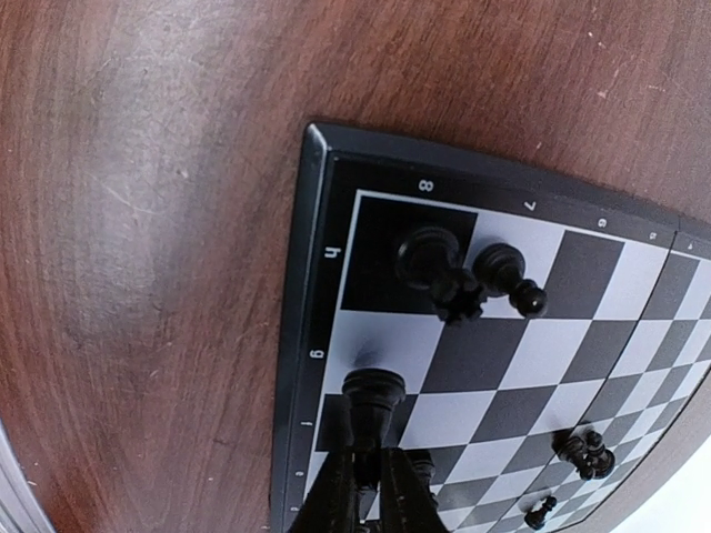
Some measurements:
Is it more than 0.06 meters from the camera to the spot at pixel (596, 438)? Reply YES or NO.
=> YES
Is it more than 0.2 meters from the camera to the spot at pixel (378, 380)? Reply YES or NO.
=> NO
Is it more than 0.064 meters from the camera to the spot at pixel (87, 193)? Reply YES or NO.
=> YES
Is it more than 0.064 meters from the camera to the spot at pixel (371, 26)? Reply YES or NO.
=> YES
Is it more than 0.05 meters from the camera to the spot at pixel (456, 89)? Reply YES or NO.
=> YES
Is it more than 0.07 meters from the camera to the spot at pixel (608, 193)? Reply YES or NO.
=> YES
